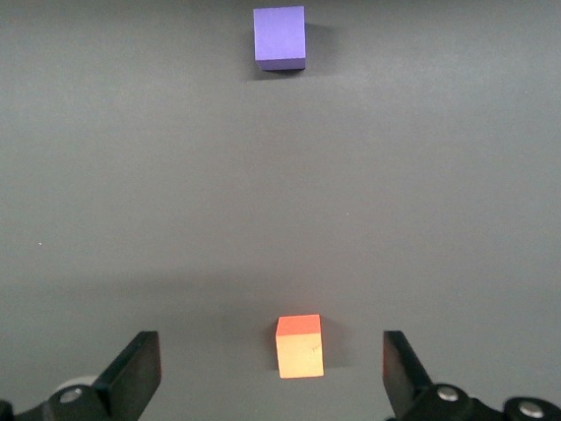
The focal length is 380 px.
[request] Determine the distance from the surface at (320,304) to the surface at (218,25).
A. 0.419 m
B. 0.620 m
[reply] A.
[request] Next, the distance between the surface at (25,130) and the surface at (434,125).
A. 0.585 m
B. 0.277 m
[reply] A.
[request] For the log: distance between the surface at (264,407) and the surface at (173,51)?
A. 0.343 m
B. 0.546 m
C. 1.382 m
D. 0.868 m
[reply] B.
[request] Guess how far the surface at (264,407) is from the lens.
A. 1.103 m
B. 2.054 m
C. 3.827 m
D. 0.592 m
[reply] D.
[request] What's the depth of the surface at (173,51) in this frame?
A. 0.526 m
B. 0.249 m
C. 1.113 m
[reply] A.
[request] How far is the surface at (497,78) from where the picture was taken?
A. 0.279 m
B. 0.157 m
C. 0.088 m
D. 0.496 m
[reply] D.
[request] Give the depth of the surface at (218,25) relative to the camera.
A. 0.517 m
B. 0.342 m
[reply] A.
